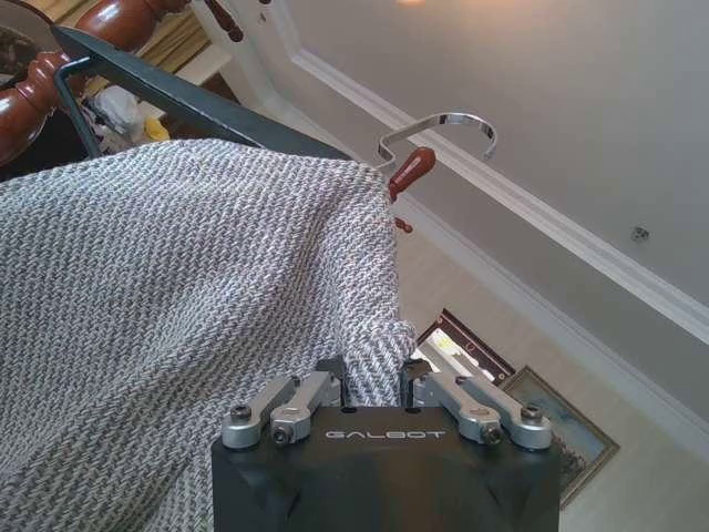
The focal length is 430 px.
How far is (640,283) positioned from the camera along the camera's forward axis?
249.5cm

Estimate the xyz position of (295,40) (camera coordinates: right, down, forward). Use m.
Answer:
(-0.497, -2.092, 3.935)

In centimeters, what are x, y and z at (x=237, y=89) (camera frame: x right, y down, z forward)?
(-130.9, -210.6, 504.2)

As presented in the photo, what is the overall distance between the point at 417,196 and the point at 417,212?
0.595 ft

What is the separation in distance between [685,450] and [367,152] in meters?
3.498

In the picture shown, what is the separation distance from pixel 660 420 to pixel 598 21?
2.762 m

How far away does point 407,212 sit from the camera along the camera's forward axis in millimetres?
4240

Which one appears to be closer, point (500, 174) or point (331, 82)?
point (500, 174)

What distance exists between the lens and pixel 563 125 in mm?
2168

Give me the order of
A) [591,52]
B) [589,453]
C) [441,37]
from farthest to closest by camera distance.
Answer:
[589,453] > [441,37] > [591,52]

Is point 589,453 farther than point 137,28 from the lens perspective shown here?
Yes

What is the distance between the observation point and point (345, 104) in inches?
150.99

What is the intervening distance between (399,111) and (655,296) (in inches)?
85.78

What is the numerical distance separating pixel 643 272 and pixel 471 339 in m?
1.396

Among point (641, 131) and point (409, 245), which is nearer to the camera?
point (641, 131)

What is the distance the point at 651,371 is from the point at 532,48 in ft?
7.827

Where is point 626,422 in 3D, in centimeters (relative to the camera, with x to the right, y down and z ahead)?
(199.1, 110.4, 309.3)

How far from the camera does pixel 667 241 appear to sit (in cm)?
217.1

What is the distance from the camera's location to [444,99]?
2.818 meters

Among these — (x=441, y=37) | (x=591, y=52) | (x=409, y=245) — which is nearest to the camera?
(x=591, y=52)

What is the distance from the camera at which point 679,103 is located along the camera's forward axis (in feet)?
5.307

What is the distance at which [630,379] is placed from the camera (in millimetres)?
3200

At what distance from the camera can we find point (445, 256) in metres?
3.975
